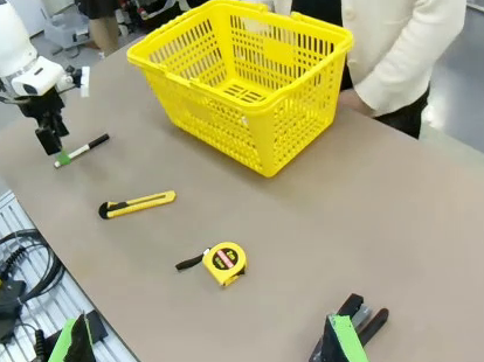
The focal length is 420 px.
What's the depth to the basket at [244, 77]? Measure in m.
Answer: Roughly 0.91m.
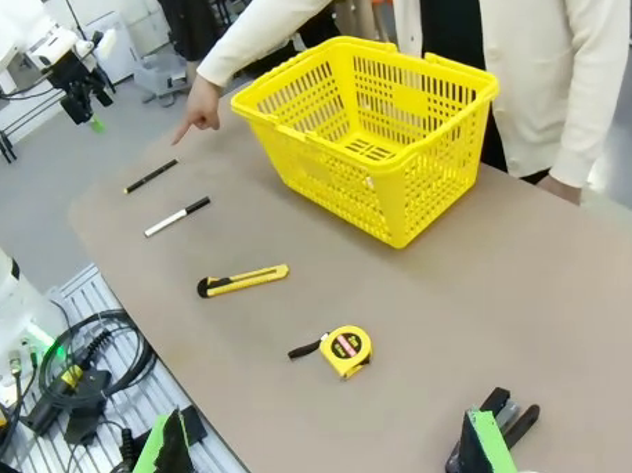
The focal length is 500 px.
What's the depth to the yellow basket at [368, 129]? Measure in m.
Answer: Roughly 0.91m.
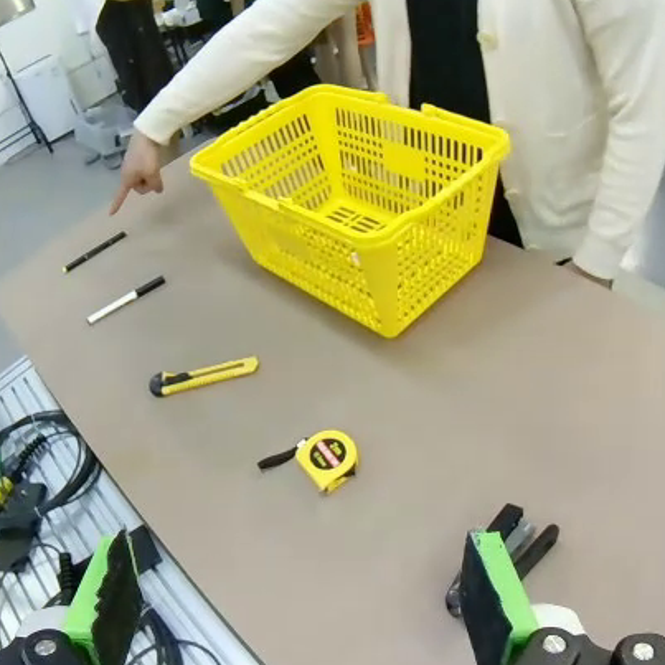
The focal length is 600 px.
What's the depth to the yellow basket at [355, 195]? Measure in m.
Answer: Roughly 0.91m.
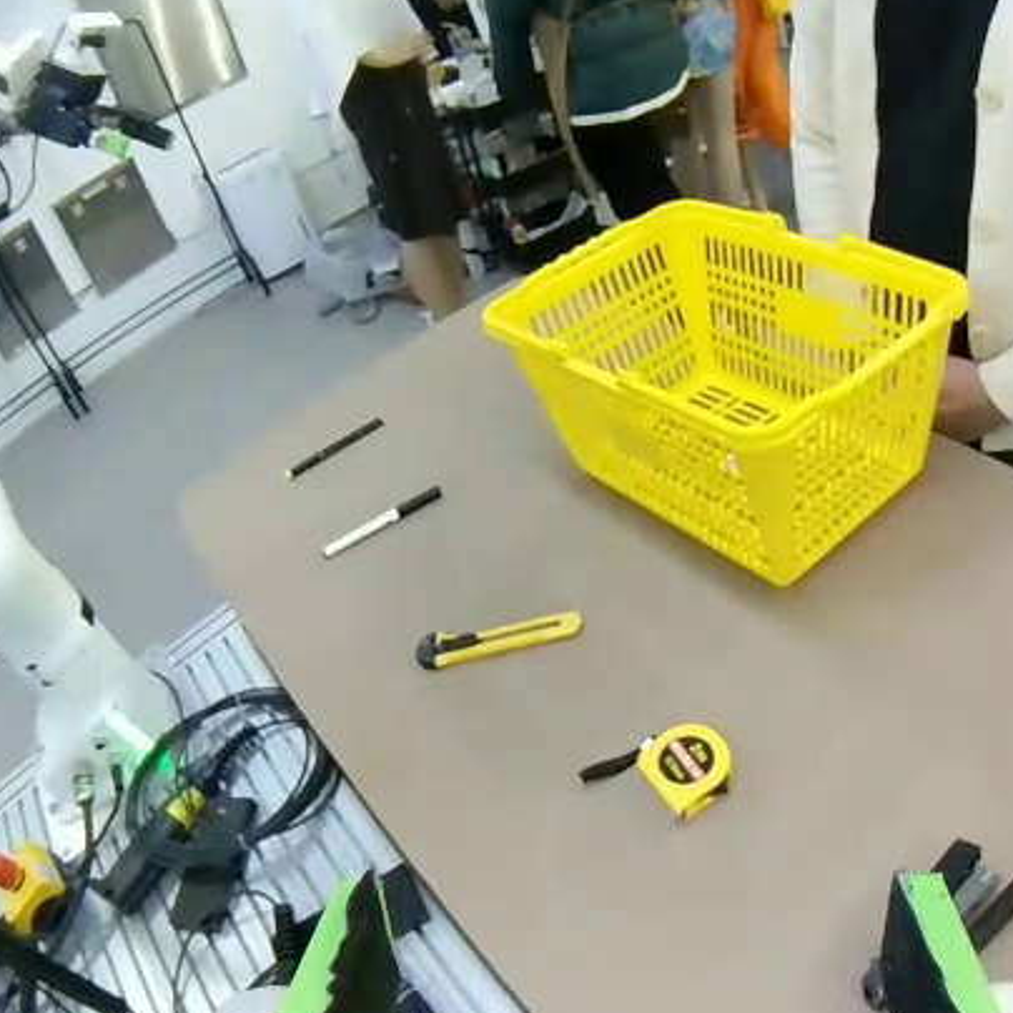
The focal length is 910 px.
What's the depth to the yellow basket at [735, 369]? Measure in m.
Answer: Roughly 0.91m.
